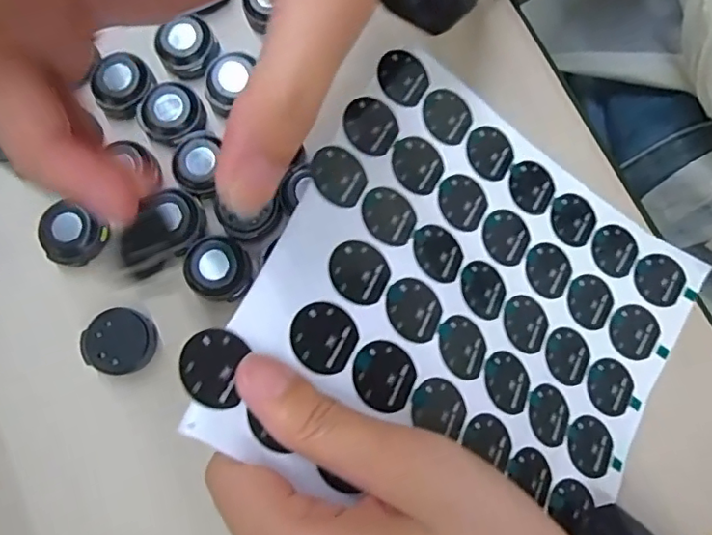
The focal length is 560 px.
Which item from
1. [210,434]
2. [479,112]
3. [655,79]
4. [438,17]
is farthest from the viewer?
[655,79]

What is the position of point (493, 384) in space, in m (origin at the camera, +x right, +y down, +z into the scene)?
(0.053, 0.046, 0.216)

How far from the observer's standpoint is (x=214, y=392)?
0.545 feet

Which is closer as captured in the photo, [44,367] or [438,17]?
[438,17]

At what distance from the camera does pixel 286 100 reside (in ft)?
0.44

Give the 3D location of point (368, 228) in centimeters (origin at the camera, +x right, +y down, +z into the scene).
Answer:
(0.5, -1.5, 21.0)

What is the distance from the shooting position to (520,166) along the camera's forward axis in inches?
9.83

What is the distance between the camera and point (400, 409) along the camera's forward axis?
7.51 inches

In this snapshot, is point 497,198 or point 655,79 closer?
point 497,198

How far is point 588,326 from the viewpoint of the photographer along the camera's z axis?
0.811 ft

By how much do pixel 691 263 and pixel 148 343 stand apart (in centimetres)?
25.5

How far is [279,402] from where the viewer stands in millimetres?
161

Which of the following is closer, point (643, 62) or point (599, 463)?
point (599, 463)

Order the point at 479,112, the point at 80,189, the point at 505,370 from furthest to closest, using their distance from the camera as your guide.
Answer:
the point at 479,112, the point at 505,370, the point at 80,189

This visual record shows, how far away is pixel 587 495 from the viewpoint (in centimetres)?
22.3

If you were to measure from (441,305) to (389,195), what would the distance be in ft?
0.16

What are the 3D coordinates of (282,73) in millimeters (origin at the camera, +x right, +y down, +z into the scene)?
(-18, -46, 133)

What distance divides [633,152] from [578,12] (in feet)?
0.40

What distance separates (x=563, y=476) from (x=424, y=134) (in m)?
0.15

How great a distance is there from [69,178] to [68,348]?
0.17 metres

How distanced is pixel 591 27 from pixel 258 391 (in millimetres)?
328

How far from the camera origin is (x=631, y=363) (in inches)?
9.83

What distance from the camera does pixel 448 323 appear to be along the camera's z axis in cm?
21.2
